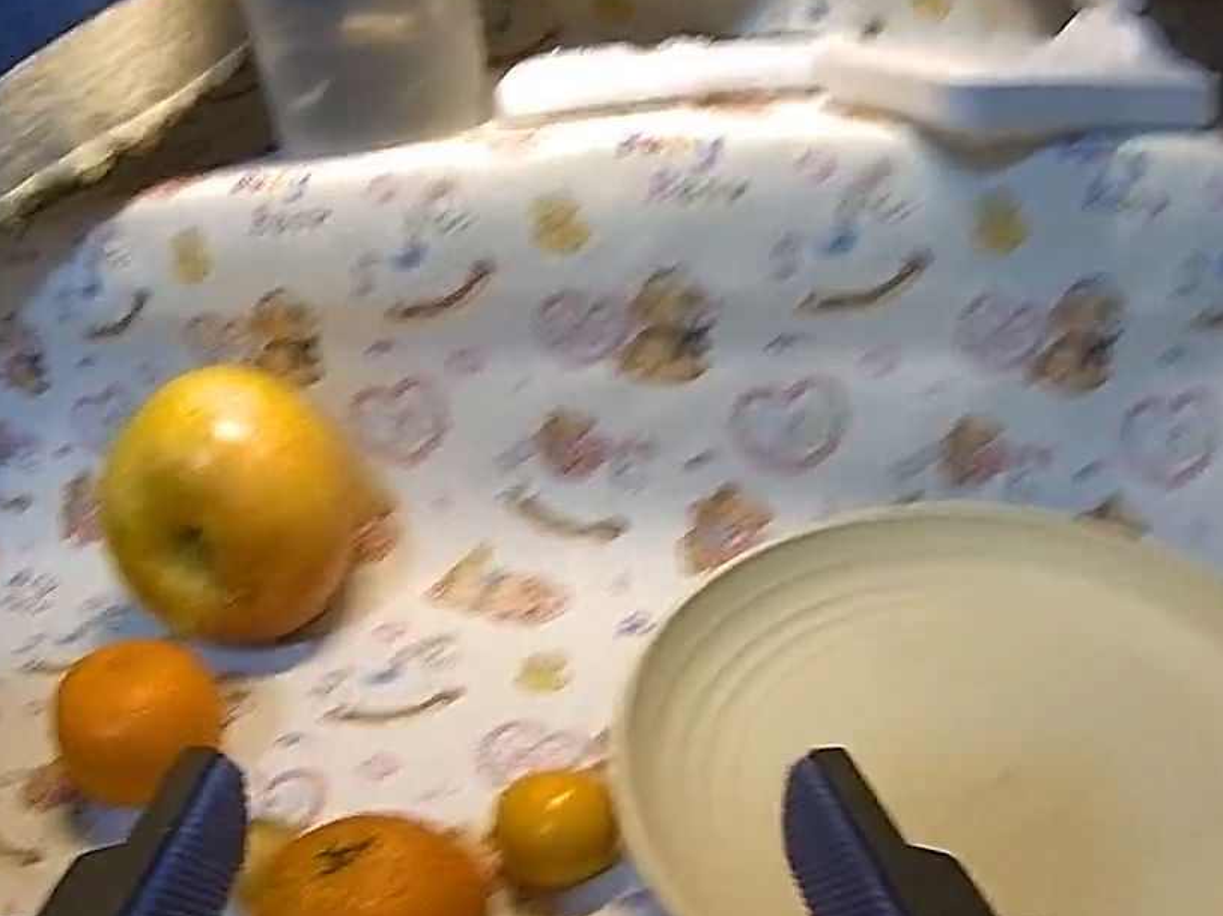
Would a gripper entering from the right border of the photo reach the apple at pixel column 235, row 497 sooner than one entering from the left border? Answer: no
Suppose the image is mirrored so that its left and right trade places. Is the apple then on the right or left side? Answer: right
